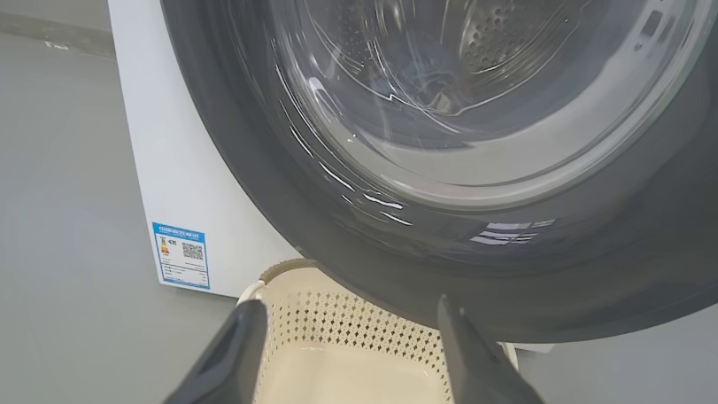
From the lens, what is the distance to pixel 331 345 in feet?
1.886

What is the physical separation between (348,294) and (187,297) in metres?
0.241

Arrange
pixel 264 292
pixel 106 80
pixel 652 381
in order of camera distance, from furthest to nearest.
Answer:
pixel 106 80
pixel 652 381
pixel 264 292

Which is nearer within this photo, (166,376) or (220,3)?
(220,3)

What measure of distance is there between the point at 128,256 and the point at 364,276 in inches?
17.40

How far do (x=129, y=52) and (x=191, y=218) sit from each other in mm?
192

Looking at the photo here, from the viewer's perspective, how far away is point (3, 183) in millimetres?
709

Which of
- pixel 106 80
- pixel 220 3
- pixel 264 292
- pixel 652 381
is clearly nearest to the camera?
pixel 220 3

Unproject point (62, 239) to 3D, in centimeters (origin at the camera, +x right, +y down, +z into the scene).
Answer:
(-44.7, 5.7, 64.5)

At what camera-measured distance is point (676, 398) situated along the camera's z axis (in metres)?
0.611

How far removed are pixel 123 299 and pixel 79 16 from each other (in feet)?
2.834

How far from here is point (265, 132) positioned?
40.9cm

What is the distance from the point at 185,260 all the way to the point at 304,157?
0.830 feet

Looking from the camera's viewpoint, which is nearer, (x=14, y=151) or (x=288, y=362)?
(x=288, y=362)

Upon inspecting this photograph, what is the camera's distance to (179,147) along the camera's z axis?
1.506ft

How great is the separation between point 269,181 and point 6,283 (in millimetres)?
441

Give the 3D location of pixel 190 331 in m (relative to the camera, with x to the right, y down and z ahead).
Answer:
(-0.223, 0.173, 0.563)

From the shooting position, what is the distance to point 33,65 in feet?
3.375

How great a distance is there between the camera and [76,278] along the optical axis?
596 millimetres

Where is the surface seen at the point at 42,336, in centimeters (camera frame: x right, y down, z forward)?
(-39.2, 16.6, 51.8)

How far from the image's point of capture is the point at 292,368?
1.785 feet

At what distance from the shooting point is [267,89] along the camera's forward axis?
0.391 metres

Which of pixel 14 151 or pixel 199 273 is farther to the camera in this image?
pixel 14 151
